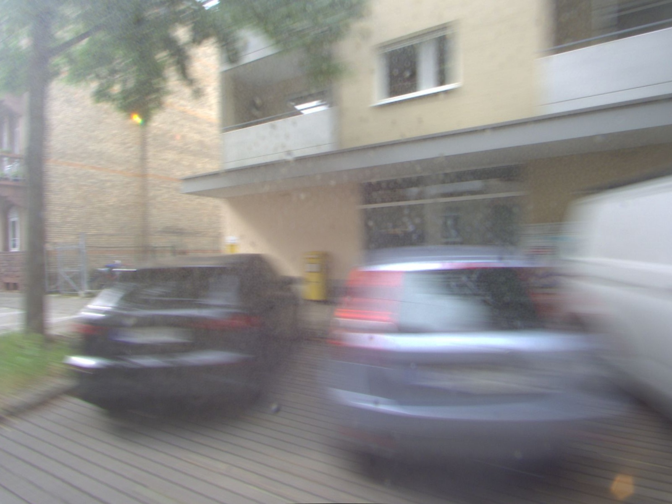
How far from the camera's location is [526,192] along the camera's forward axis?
27.2 feet

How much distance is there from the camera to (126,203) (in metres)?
19.2

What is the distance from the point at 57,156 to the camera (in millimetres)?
16767

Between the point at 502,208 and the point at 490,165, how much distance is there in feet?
3.00

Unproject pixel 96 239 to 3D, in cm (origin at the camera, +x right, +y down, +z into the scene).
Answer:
(-1043, -51, 1798)

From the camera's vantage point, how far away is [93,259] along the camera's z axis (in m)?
17.8

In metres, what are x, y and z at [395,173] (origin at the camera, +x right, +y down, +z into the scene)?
(1.34, -1.68, 9.25)

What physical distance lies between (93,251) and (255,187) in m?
11.1

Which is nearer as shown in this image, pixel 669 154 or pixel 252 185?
pixel 669 154

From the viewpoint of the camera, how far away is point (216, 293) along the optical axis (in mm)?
3645

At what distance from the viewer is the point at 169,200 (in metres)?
20.7

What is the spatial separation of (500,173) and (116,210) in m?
16.6

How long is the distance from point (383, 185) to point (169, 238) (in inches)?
545

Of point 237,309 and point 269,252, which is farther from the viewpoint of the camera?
point 269,252

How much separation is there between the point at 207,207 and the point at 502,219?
58.1 feet

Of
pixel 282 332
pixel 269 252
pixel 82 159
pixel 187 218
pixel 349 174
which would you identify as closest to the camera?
pixel 282 332

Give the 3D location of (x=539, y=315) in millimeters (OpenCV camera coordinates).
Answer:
(1248, 373, 2519)

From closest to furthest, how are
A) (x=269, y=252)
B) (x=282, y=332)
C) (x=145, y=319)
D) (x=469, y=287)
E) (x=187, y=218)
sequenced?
(x=145, y=319), (x=469, y=287), (x=282, y=332), (x=269, y=252), (x=187, y=218)

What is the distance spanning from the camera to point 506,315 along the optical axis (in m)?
2.77

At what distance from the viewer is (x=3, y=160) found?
1808 cm

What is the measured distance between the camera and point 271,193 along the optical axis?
11.7 metres

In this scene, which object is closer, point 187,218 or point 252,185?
point 252,185

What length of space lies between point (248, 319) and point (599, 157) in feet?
23.9
